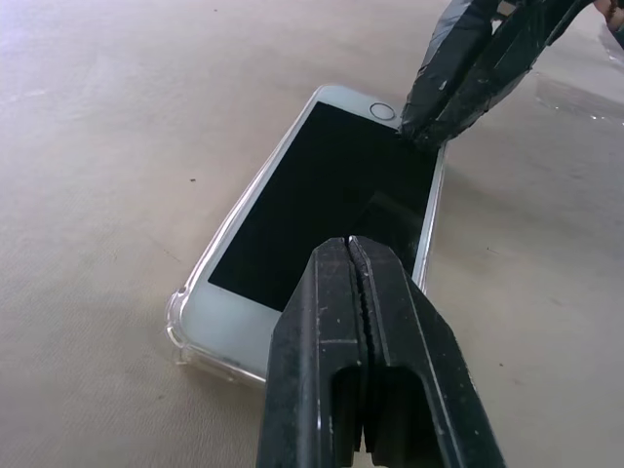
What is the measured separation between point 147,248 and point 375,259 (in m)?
0.065

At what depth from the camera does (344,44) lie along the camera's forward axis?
8.11 inches

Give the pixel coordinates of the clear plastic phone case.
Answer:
(178,312)

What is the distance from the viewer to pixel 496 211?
0.144 m

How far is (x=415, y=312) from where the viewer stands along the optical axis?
0.213 ft

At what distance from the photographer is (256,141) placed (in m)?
0.145

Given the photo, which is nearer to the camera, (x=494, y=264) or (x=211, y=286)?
(x=211, y=286)

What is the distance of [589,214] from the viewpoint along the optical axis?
153 millimetres

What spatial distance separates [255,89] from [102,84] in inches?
2.38

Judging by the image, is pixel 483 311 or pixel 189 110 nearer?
pixel 483 311

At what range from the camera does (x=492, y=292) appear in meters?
0.120

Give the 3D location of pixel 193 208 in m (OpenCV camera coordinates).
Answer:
(-0.037, -0.009, 0.120)

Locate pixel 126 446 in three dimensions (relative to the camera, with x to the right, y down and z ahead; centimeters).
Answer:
(-3.8, 4.3, 7.7)

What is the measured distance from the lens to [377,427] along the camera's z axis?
6.2cm

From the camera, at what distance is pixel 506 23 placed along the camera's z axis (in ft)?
0.407

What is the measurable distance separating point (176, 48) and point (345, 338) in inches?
6.62

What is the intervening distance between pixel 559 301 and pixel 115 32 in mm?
212
